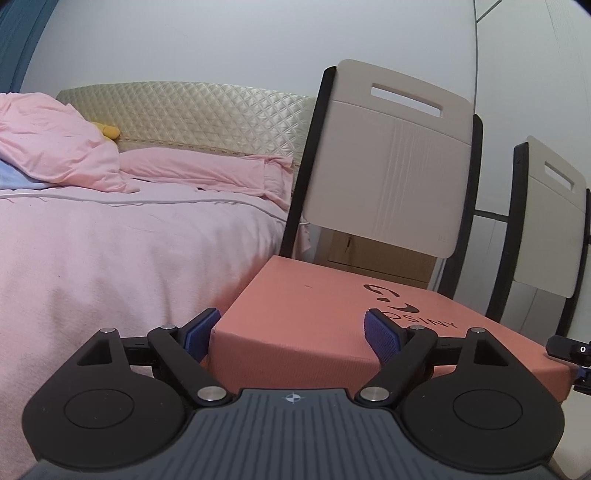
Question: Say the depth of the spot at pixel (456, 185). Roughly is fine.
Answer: 0.43 metres

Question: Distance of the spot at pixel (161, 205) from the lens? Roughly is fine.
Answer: 0.34 metres

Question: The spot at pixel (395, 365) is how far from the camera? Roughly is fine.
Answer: 0.07 metres

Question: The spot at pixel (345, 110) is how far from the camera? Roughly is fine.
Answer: 0.44 metres

